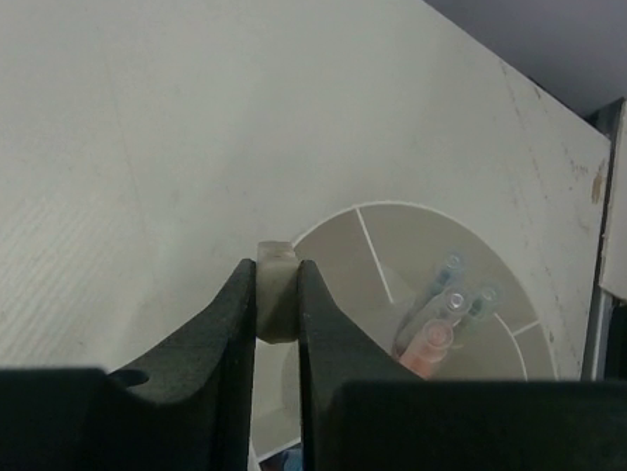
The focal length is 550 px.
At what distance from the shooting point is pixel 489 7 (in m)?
0.45

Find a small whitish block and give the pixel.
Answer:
[276,249]

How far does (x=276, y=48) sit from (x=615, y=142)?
12.40 inches

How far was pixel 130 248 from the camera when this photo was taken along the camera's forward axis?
10.85 inches

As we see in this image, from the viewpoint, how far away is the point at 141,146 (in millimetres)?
292

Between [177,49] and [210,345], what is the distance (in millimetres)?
268

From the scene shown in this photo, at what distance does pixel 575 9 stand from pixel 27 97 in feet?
1.33

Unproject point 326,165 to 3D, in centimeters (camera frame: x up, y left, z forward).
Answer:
(4.4, -0.8, 34.1)

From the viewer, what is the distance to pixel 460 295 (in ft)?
0.49

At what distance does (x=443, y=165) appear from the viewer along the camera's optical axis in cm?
38.5

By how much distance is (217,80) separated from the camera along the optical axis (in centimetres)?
32.3

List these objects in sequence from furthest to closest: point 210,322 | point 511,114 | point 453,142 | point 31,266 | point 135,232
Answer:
point 511,114, point 453,142, point 135,232, point 31,266, point 210,322

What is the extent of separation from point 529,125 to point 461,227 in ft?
0.76

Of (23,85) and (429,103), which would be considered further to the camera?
(429,103)

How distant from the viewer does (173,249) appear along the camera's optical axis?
0.936ft

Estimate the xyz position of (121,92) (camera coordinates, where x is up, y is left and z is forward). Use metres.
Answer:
(0.079, 0.106, 0.295)

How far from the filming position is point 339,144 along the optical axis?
0.35 meters

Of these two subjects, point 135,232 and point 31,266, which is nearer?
point 31,266
